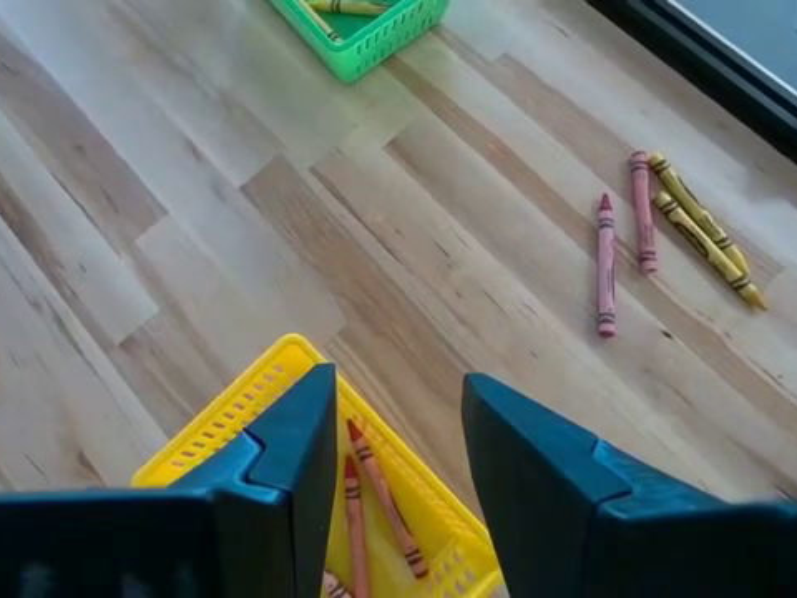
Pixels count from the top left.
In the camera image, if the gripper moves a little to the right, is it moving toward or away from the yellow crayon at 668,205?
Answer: toward
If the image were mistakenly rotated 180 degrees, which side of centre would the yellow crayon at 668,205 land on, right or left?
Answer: left
